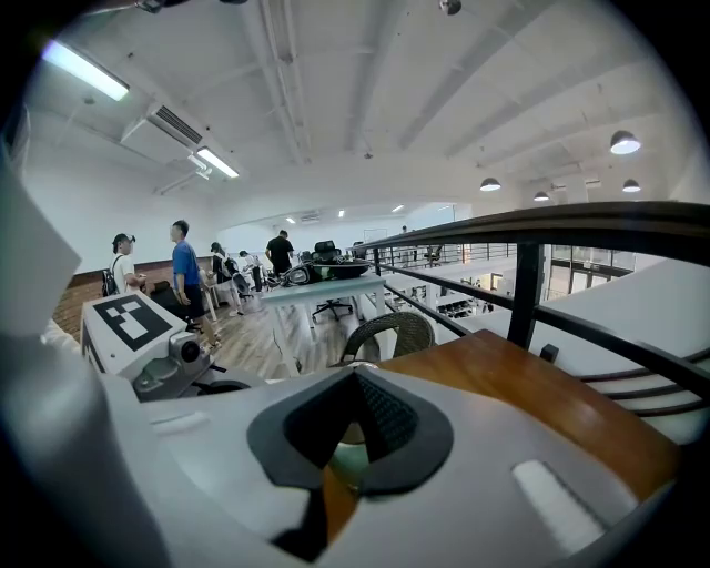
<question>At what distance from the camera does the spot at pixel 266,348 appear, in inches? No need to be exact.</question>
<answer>82 in</answer>
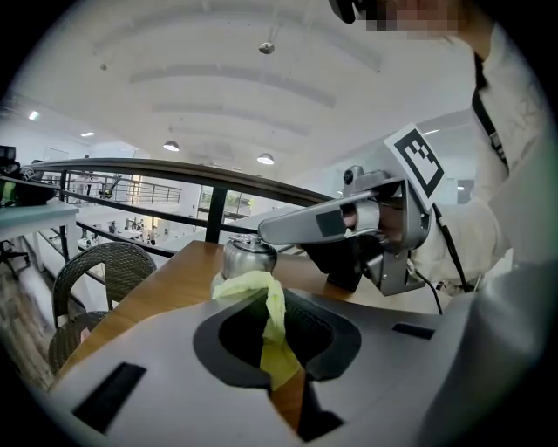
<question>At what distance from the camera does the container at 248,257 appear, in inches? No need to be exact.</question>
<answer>4 in</answer>
